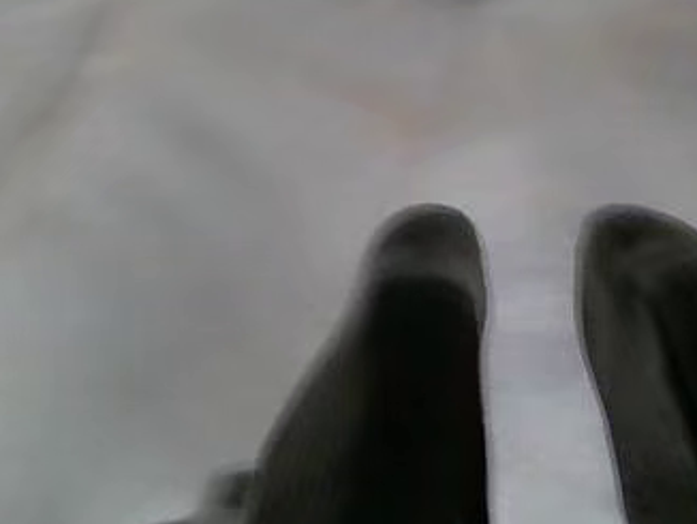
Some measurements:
distance the surface at [105, 512] and the surface at [424, 185]
Use millimeters. Just the number. 340
Depth to the surface at [105, 512], please. Use millimeters. Just the number. 661
Along the viewing direction, how far away is the surface at [484, 60], in millimeters? Just the number. 705
1000 mm — is the surface at [424, 185] closer than that to the camera? (yes/no) Yes.
How far away from the viewer does the surface at [465, 93] sit, in millimeters? Just the number. 702
How far does the camera sit from the surface at [71, 101], in millimeters? Just the number. 747
What is the distance between the surface at [565, 60] and the surface at [484, 60], measured point to point, in millimeters? Just the number. 68
